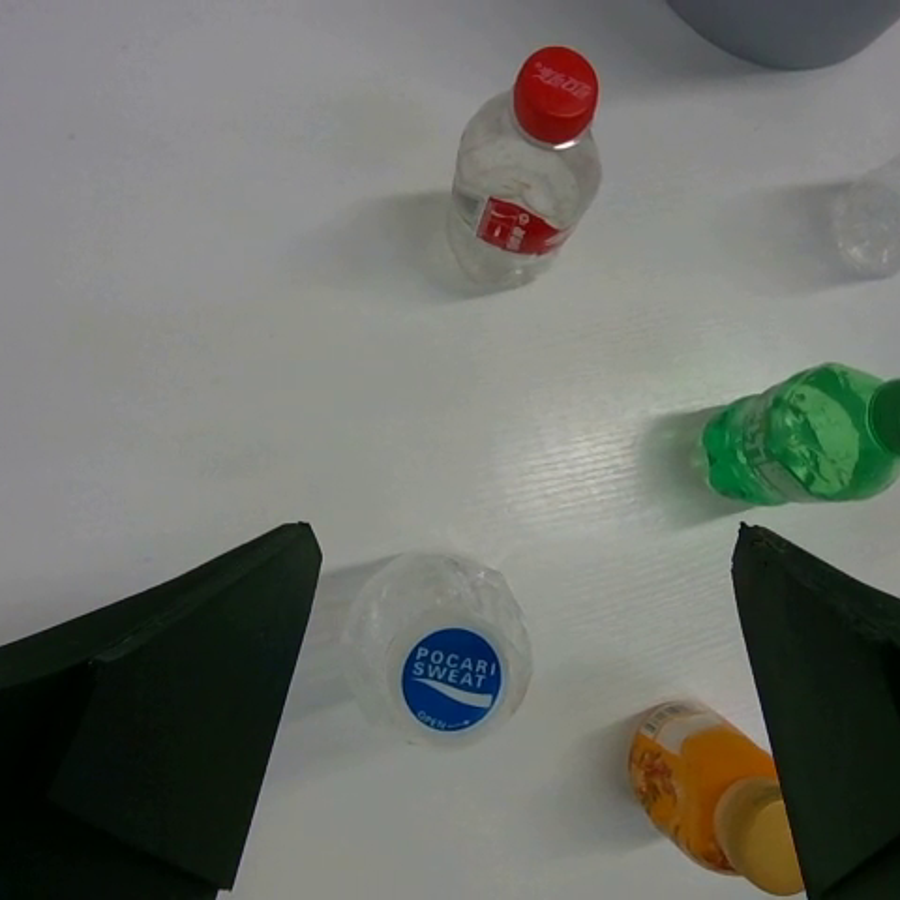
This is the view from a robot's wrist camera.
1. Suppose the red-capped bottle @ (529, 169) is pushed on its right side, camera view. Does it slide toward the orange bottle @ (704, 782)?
no
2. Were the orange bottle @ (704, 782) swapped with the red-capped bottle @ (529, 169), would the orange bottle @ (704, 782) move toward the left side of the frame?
yes
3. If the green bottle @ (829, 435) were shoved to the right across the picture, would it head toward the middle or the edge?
the edge
